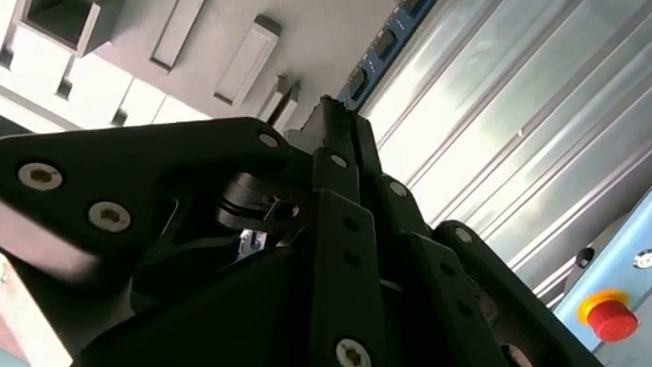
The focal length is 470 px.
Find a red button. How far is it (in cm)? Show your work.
Location: (611, 320)
Edges: (596, 305), (627, 336)
Size in the image = sqrt((627 - 596)^2 + (336 - 305)^2) = 44 px
Actual size ≈ 2.9 cm
Depth = focal length * actual size / size in the image = 470 * 2.9 / 44 = 31.0 cm
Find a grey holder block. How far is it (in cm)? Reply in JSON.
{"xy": [80, 25], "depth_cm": 26.7}
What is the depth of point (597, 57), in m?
0.292
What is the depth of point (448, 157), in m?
0.329
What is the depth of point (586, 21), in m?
0.281
